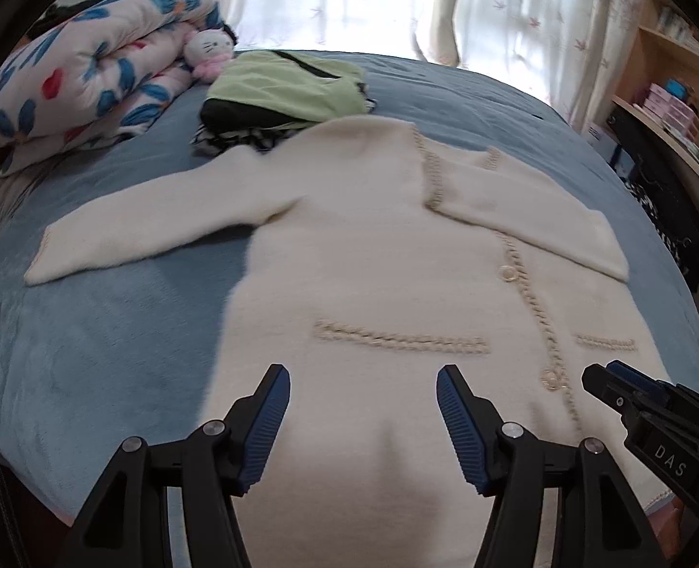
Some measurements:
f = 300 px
1. What distance separates the folded green garment from the camera? It may not be in the frame, in which case answer "unknown".
about 16.4 inches
